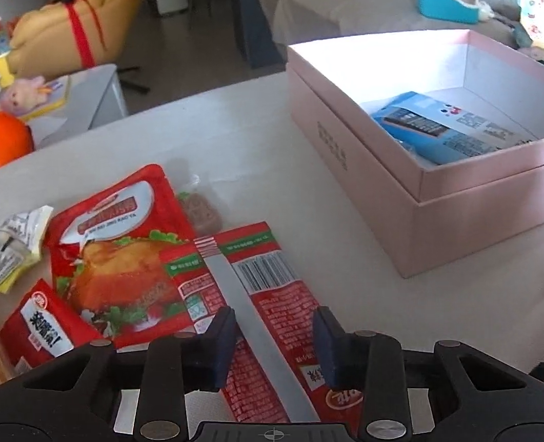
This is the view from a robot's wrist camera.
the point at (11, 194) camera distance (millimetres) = 302
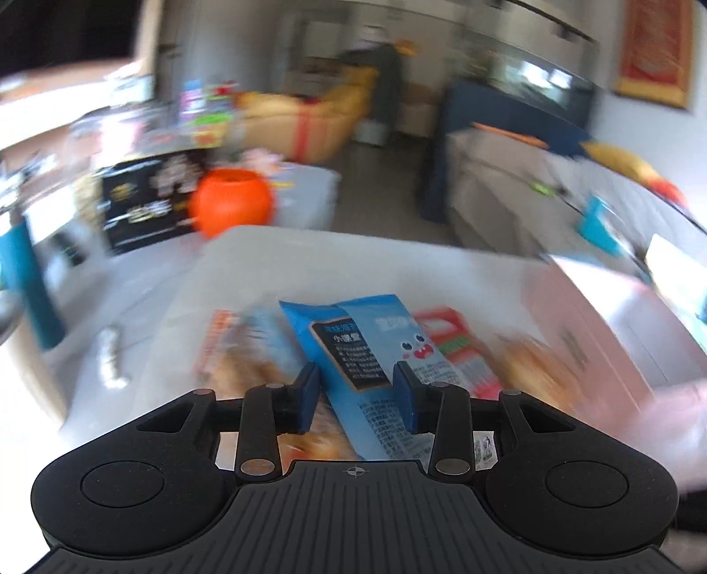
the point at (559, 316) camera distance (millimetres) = 286
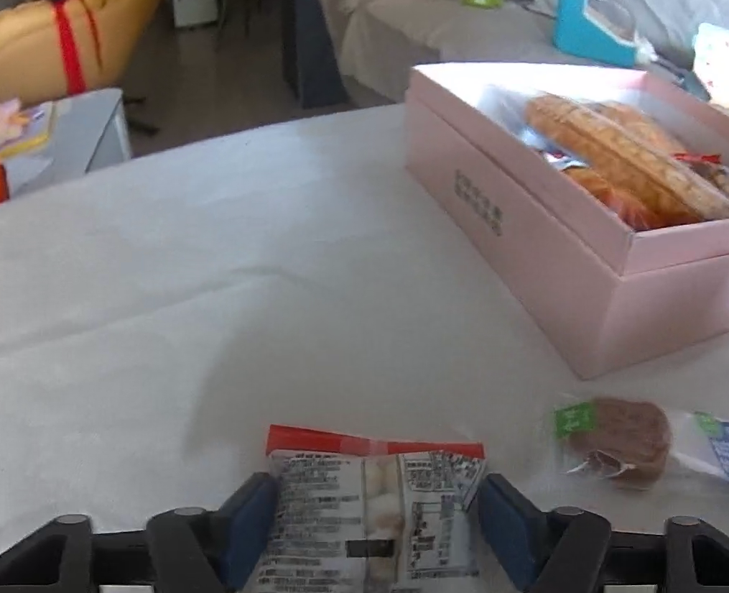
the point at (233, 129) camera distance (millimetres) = 1810
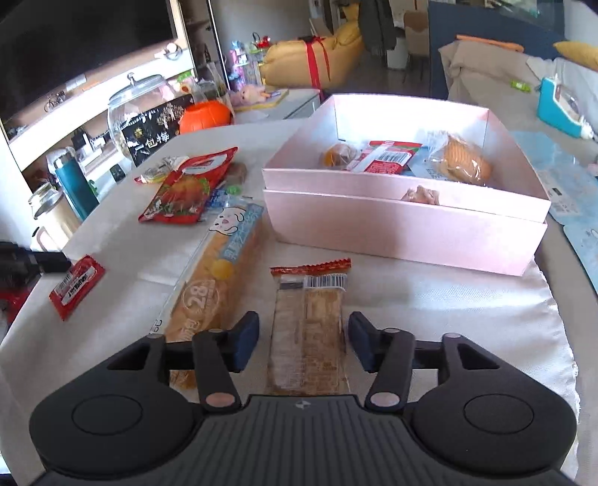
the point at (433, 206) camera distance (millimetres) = 153
